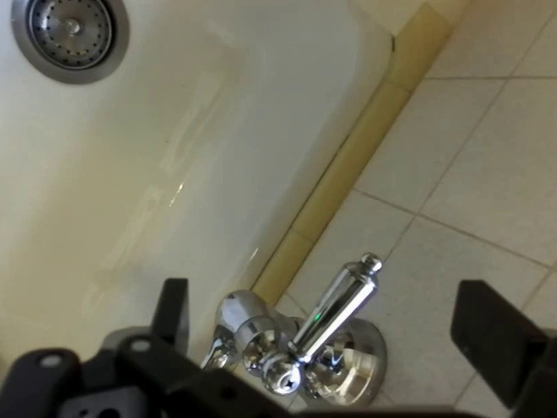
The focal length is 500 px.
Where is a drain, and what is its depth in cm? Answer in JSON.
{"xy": [68, 31], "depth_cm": 50.4}
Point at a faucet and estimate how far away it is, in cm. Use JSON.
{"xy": [293, 347], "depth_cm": 24.9}
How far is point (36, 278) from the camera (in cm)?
55.8
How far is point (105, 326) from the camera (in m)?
0.595
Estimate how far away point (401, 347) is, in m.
0.311
